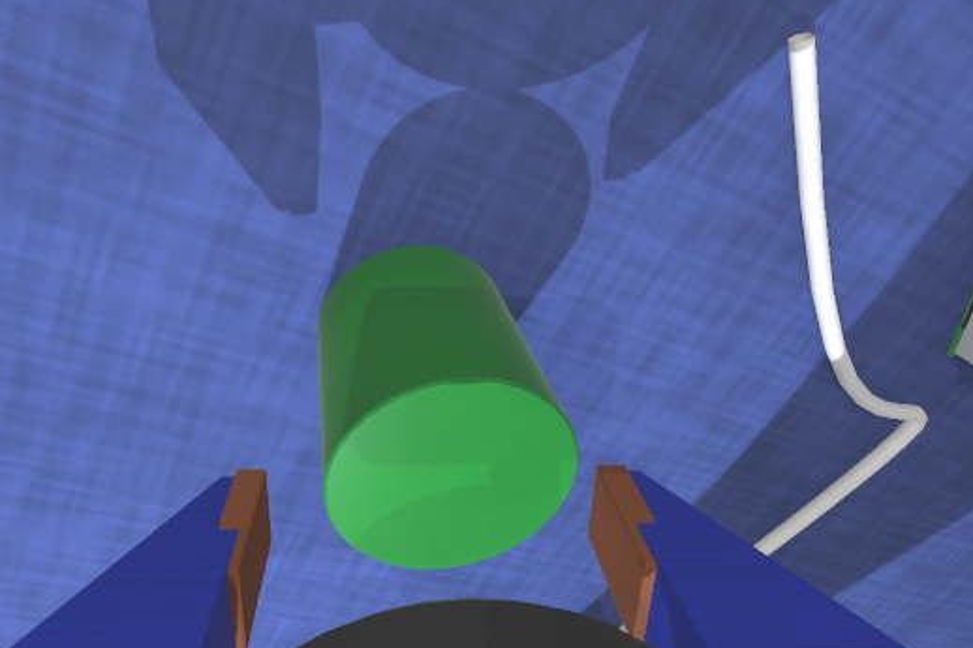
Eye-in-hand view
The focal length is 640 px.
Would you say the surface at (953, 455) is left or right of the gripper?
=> Right.
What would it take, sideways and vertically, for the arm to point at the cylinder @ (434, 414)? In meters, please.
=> 0.001 m right, then 0.018 m up.
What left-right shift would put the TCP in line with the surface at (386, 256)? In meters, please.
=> 0.009 m left.
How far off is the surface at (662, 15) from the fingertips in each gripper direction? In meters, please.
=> 0.066 m right, then 0.101 m up, then 0.070 m forward.
